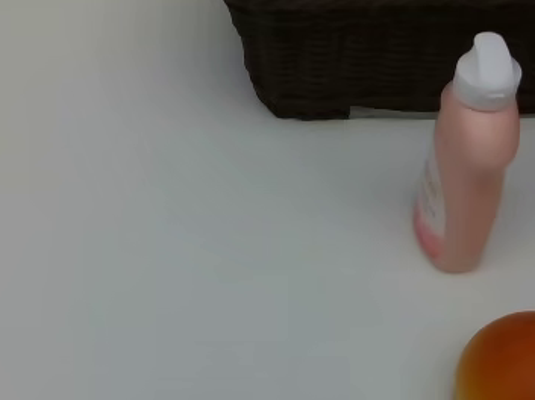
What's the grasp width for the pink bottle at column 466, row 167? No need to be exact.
Close to 37mm.
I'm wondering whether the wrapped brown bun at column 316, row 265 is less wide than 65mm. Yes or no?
This image doesn't seem to have a wrapped brown bun in it.
